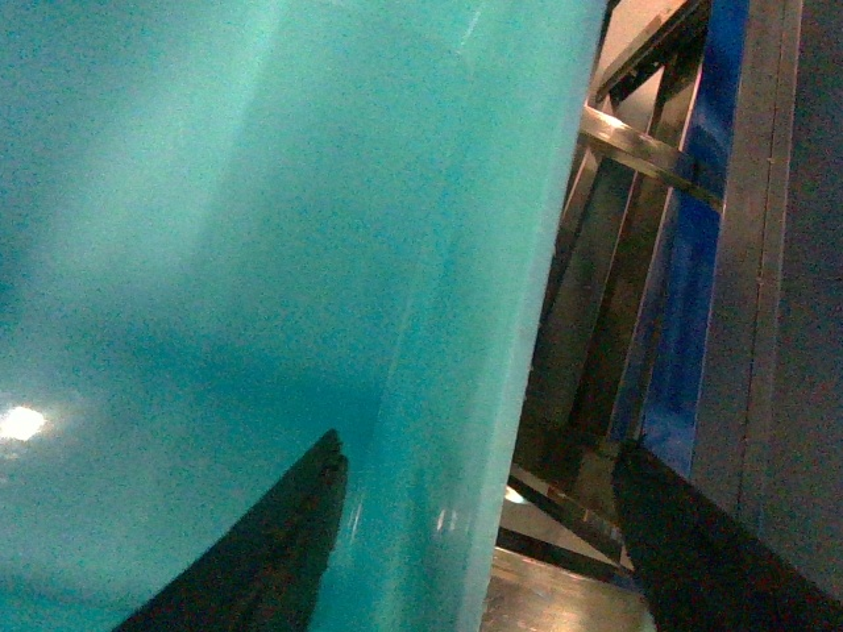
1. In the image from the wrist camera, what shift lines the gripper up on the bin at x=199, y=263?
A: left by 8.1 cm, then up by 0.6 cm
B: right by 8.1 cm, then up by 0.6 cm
A
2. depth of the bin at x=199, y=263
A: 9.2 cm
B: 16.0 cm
B
